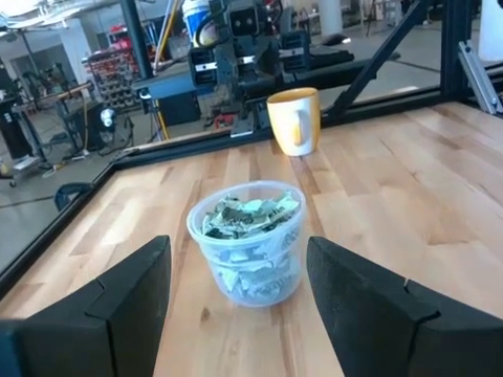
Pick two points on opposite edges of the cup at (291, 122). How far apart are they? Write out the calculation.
Physical size ≈ 6.6 cm
Endpoints: (272, 125), (319, 119)
Size in pixels = √((319 − 272)² + (125 − 119)²) = 47 px
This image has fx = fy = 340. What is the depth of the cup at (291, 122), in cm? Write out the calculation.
Distance = focal length × physical size ÷ size in pixels = 340 × 6.6 ÷ 47 = 47.7 cm
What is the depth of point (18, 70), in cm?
345.2
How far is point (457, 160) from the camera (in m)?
0.352
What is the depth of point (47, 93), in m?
3.576
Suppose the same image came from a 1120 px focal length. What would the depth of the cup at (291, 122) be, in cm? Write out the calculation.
Distance = focal length × physical size ÷ size in pixels = 1120 × 6.6 ÷ 47 = 157.3 cm
